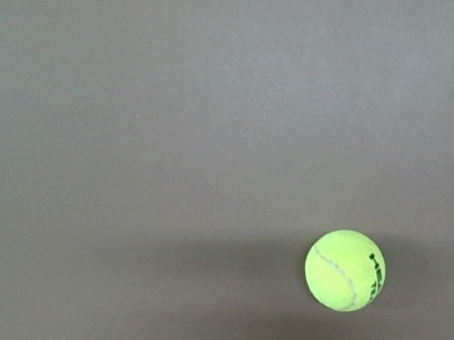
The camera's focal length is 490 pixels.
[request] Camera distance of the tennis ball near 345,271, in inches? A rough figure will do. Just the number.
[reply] 15
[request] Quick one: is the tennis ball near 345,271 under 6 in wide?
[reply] Yes
